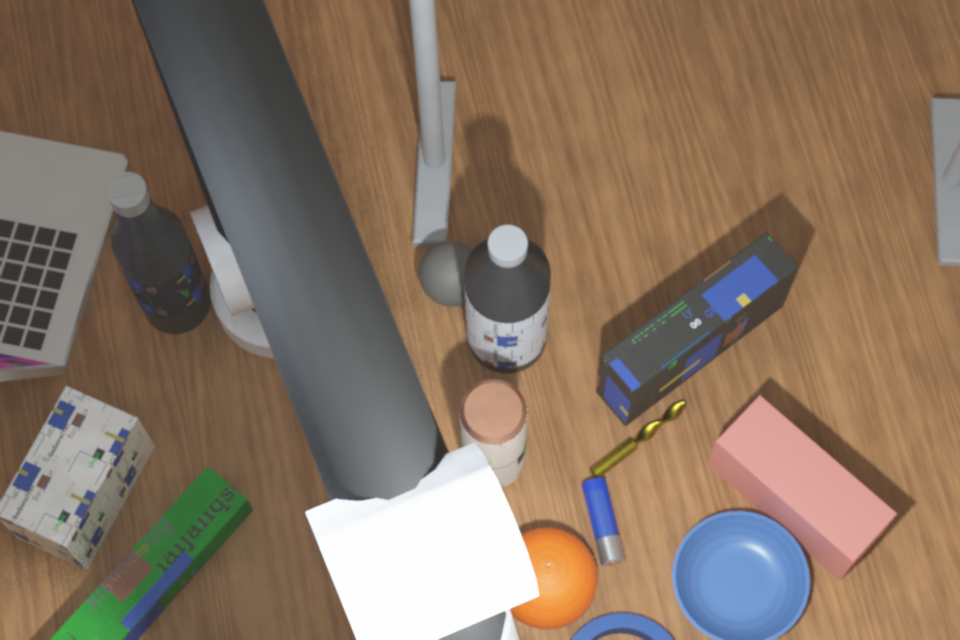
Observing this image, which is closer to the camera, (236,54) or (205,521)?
(236,54)

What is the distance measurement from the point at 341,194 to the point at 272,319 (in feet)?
0.278

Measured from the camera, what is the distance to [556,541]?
146.0 cm

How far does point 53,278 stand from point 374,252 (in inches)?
11.00

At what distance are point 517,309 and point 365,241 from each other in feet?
0.756

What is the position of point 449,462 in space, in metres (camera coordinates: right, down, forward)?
(-0.016, 0.076, 0.984)

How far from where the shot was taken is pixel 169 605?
4.972 feet

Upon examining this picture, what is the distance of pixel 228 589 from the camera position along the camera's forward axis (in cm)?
152.0

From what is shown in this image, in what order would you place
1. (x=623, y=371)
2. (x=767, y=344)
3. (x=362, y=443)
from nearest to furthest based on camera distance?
1. (x=362, y=443)
2. (x=623, y=371)
3. (x=767, y=344)

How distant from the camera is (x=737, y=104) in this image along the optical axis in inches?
65.90

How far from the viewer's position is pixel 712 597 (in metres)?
1.509

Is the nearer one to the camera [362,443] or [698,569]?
[362,443]

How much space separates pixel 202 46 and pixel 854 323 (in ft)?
2.483

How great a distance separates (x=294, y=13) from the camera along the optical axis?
5.619 ft

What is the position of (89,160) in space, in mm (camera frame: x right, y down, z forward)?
(-348, -142, 1648)

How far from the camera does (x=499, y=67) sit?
169.0 centimetres

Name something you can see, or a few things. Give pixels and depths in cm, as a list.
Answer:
- box (695, 329): 149.8 cm
- battery (603, 522): 151.5 cm

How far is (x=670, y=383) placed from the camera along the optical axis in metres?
1.547
